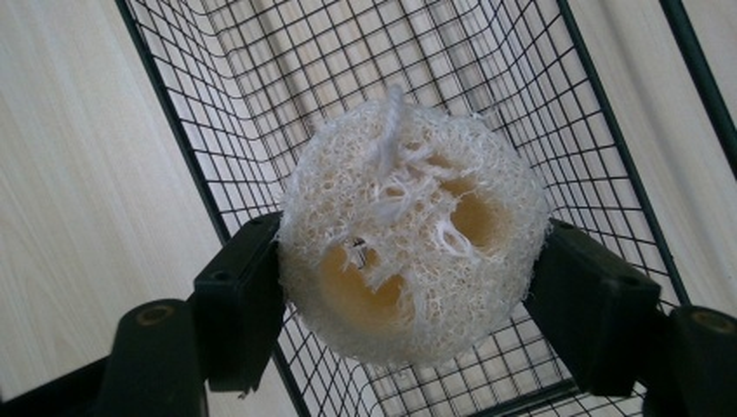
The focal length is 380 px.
Quick one: is the pale loofah sponge under 0.08 meters wide?

Yes

Work out how far the pale loofah sponge at (416, 219) is from the basket at (261, 65). Round it.

0.18 meters

